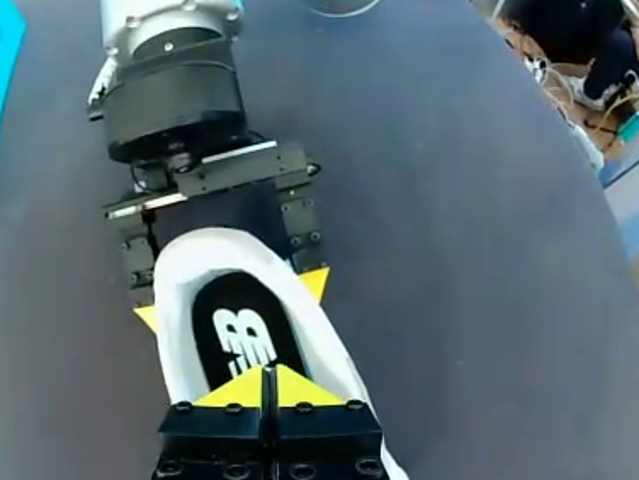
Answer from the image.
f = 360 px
- point (532, 300) depth value (centimetres): 27
- the black insole @ (242, 332) depth value (centimetres): 21
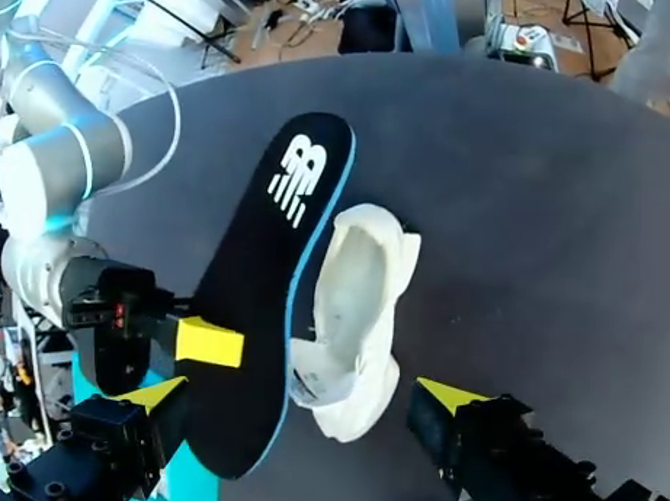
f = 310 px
- the insole @ (269, 289) depth value (centimetres): 17
- point (343, 498) depth value (centimetres): 37
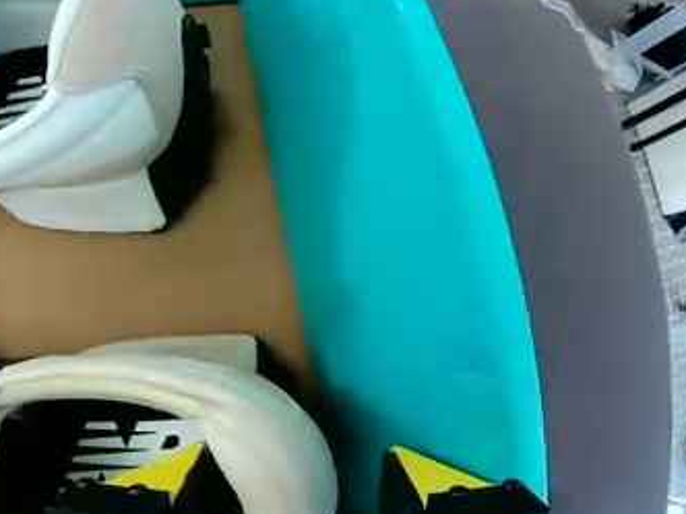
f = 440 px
- the shoebox @ (364, 197) depth value (centimetres): 12
- point (337, 193) depth value (centimetres): 14
